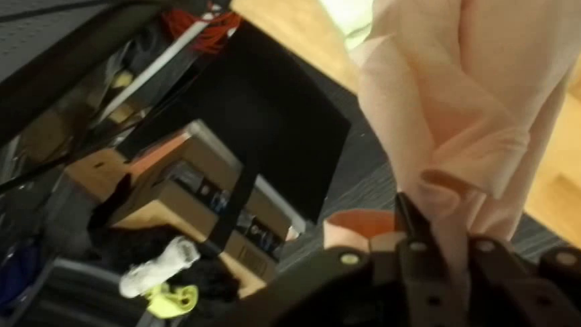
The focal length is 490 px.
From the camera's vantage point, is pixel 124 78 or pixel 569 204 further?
pixel 124 78

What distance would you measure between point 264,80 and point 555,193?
3.302 feet

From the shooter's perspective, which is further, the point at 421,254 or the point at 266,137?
the point at 266,137

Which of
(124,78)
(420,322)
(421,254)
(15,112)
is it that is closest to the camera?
(420,322)

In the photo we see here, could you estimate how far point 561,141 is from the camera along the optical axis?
20.31 inches

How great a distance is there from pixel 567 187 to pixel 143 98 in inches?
64.48

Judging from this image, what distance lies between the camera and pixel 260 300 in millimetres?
105

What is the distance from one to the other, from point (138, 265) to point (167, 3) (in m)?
0.901

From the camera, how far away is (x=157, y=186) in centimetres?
115.9

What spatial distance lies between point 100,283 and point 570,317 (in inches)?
75.86

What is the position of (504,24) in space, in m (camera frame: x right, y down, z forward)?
(0.067, -0.044, 0.149)

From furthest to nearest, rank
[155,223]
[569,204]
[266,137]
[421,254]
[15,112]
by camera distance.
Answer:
1. [266,137]
2. [155,223]
3. [569,204]
4. [15,112]
5. [421,254]

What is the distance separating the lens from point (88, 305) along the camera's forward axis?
1.777m

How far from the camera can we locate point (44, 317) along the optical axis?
172.9 cm

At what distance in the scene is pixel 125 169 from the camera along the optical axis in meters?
1.418

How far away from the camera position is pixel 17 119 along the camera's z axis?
306 millimetres

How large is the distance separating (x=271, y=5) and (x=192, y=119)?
76.2 cm

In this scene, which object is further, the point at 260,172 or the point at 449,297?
the point at 260,172

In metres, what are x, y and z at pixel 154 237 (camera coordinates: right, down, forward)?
(-0.313, 0.172, 1.179)

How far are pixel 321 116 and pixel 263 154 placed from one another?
1.009ft

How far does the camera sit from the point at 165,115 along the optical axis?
1258 millimetres

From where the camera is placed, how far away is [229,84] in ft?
4.463

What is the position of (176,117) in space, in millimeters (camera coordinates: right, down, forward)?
(-282, -115, 1258)
